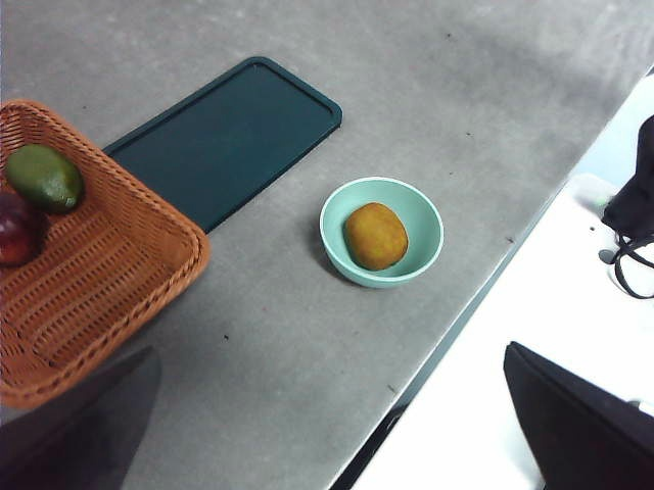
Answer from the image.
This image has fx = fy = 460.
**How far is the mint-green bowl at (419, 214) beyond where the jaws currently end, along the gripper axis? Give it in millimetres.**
about 349 mm

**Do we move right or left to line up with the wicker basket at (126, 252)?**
left

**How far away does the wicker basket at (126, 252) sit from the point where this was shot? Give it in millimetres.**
about 455 mm

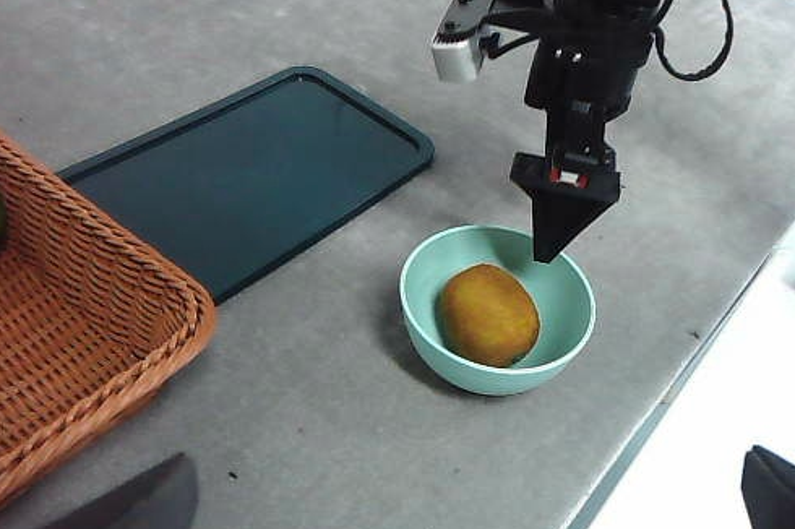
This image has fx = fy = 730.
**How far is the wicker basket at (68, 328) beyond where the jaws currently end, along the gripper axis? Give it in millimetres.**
about 291 mm

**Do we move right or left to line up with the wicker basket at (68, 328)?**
left

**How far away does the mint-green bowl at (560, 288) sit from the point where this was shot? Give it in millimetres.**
about 476 mm

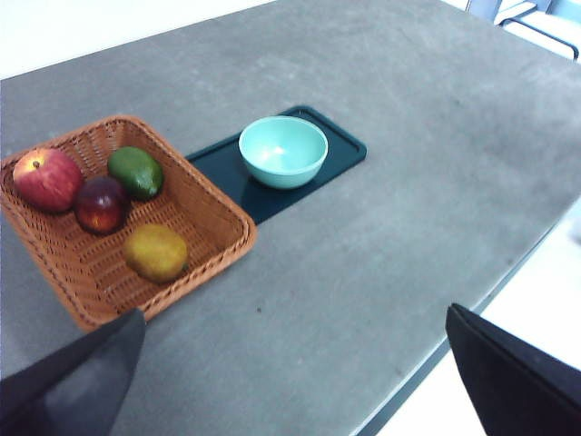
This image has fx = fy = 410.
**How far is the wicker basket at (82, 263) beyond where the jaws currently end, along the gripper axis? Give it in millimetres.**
about 313 mm

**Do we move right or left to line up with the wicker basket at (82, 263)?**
left

